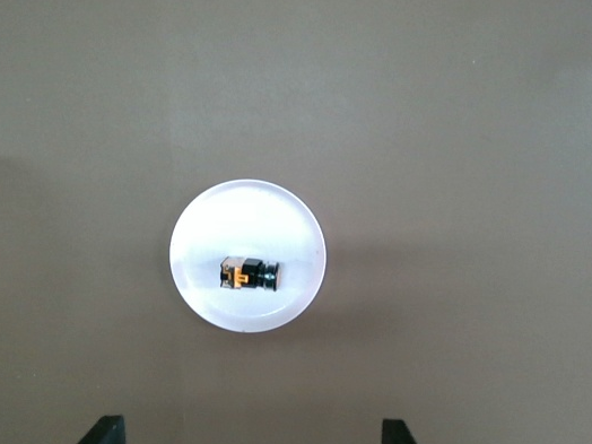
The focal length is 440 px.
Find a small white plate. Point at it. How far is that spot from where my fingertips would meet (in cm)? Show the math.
Where the fingertips would meet: pixel (257, 430), depth ≈ 16.4 cm
Small white plate: pixel (246, 218), depth ≈ 52.6 cm
Ahead = object depth − fingertip depth = 52.6 − 16.4 = 36.2 cm
Right of the fingertips ≈ -3.7 cm
Down from the fingertips ≈ -12.3 cm
Distance = √(ahead² + right² + down²) = √(36.2² + (-3.7)² + (-12.3)²) = 38.4 cm
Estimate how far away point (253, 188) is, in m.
0.513
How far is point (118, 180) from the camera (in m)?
0.517
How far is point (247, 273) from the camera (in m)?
0.503
